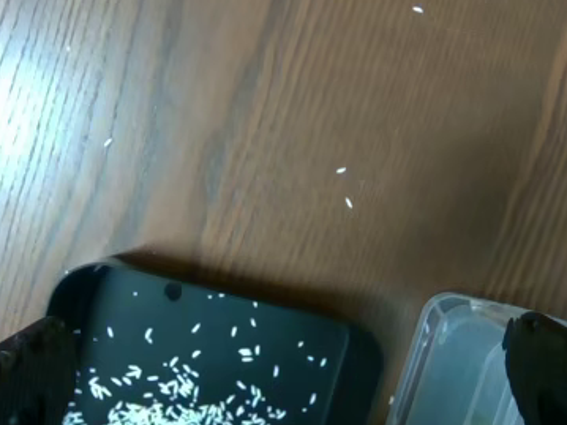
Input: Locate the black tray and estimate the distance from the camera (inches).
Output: (204, 349), 12.3 in
